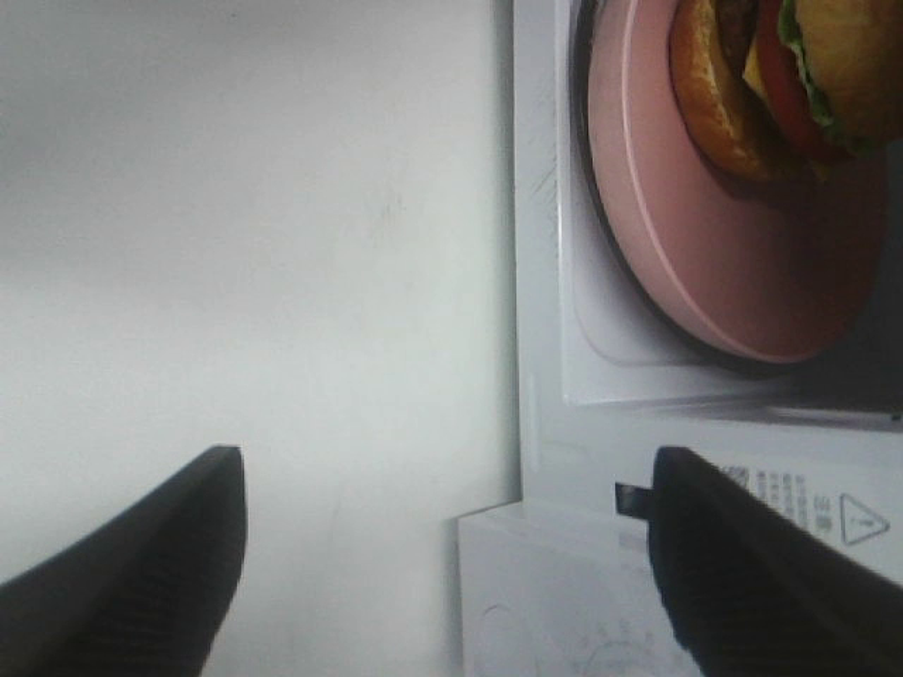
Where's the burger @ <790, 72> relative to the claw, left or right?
right

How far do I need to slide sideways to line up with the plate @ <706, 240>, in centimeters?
right: 12.0

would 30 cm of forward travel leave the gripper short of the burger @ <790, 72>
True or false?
False.

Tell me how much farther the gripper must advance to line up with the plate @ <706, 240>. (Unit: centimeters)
20.8

